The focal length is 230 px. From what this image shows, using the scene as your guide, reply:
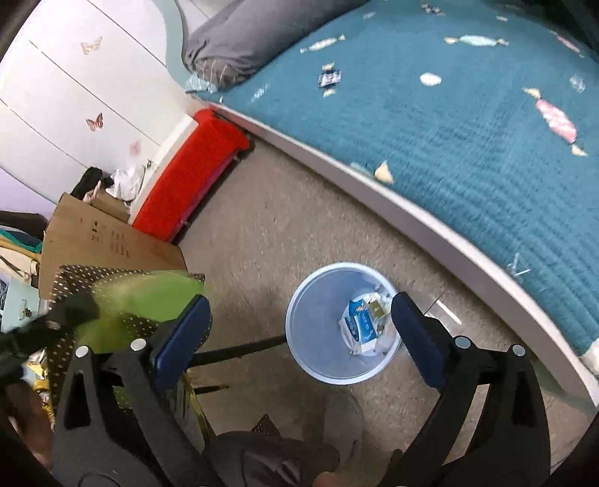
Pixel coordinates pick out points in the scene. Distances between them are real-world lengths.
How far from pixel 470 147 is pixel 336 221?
59.0cm

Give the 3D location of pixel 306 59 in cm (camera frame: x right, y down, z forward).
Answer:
(1.6, -53.8, 57.9)

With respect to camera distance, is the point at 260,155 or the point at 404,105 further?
the point at 260,155

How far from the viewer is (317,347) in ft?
1.65

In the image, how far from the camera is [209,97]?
0.94m

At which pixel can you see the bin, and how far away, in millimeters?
(311, 330), 525 millimeters

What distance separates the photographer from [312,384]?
622 mm

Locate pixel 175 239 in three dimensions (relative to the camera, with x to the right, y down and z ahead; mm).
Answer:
(-828, 58, 1363)

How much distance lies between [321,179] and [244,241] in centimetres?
43.0

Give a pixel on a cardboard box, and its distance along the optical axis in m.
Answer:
(105,240), 0.767 m

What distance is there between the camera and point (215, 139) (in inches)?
42.77

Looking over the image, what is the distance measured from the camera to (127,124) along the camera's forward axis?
0.99m

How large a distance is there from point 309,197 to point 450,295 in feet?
2.06

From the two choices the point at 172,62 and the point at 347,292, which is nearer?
the point at 347,292

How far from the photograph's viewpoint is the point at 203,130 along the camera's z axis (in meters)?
1.02

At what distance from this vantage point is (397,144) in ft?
0.98

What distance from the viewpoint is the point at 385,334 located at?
21.57 inches

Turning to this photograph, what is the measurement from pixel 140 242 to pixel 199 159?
543mm

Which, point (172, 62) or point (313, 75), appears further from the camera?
point (172, 62)
